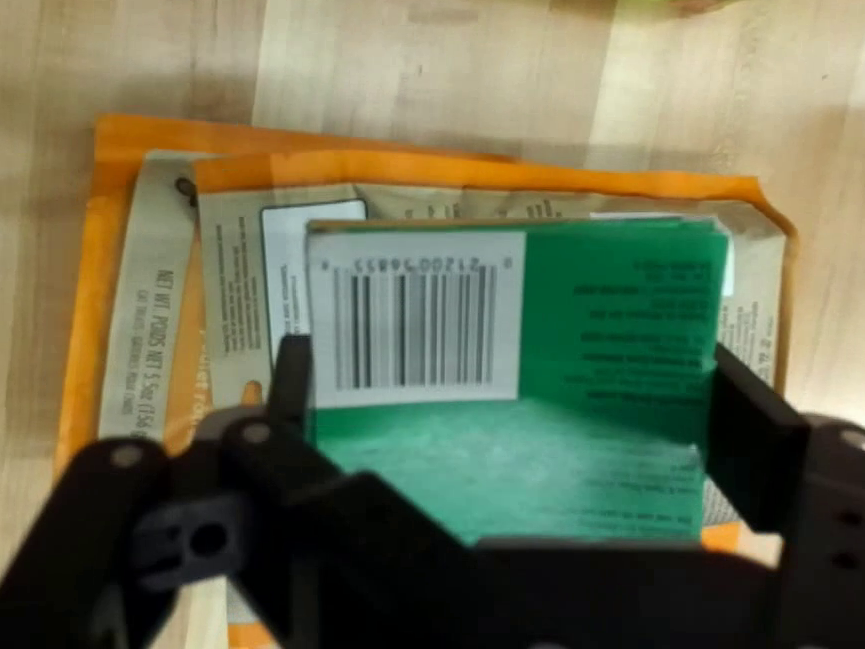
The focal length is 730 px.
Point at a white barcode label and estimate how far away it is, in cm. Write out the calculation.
Location: (417, 290)
Edges: (312, 320), (520, 319)
Size in the image = sqrt((520 - 312)^2 + (320 - 319)^2) = 208 px
Physical size: about 4.2 cm
Distance from the camera = focal length * physical size / size in the image = 730 * 4.2 / 208 = 14.7 cm
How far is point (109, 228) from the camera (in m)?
0.234
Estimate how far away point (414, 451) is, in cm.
15.4
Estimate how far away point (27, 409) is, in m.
0.287
